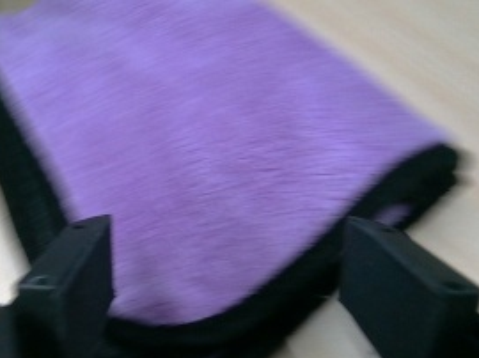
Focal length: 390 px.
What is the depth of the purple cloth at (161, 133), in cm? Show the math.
True size ~ 14.0 cm
Opposite edges: (56, 189), (325, 46)
Size in the image = sqrt((325 - 56)**2 + (189 - 46)**2) = 305 px
Depth = focal length * true size / size in the image = 390 * 14.0 / 305 = 17.9 cm
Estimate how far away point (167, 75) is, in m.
0.19
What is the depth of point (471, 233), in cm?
14.2
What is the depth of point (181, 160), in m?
0.16
